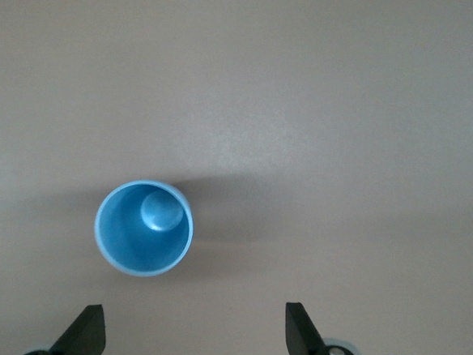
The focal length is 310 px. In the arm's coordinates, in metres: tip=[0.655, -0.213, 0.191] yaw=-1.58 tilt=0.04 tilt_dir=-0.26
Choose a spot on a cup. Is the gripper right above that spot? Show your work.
Cup: pixel (144, 226)
Where the gripper would land: (202, 235)
Error right in the picture ≈ -0.066 m
Error up in the picture ≈ 0.011 m
Picture right, in the arm's axes = (cos(yaw), sin(yaw)) = (cos(-1.58), sin(-1.58)) = (-0.009, -1.000)
Picture up, in the arm's axes = (-sin(yaw), cos(yaw)) = (1.000, -0.009)
Move = error right × picture right + error up × picture up = -0.066 × (-0.009, -1.000) + 0.011 × (1.000, -0.009) = (0.012, 0.066) m
Target = tip + move = (0.655, -0.213) + (0.012, 0.066) = (0.667, -0.147) m
Length of the move = √(0.012² + 0.066²) = 0.067 m
Lined up (within 0.02 m)? 0.067 ≥ 0.02, so no
